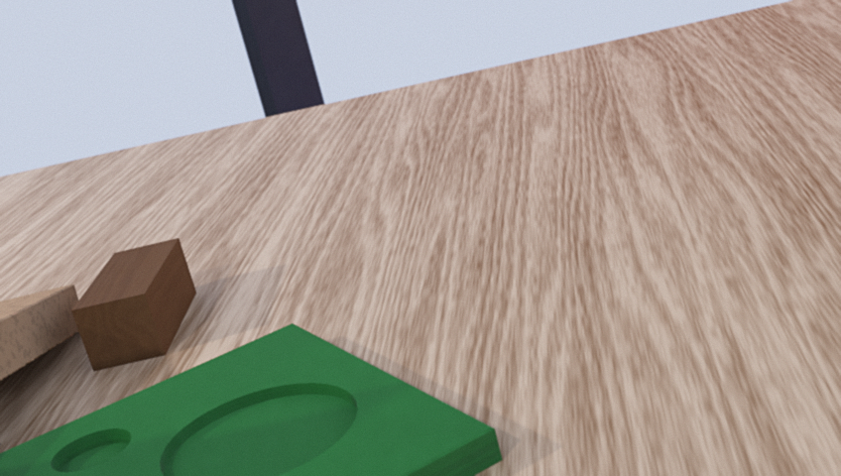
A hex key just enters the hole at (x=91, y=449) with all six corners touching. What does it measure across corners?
21 mm
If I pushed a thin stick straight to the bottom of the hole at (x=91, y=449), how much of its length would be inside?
4 mm
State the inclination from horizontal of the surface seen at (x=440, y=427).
0°
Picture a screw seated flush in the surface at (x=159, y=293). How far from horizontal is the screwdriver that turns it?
0°
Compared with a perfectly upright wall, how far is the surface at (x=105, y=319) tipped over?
0°
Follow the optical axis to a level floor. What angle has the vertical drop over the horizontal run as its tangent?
18°
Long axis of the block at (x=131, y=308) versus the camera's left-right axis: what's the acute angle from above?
90°
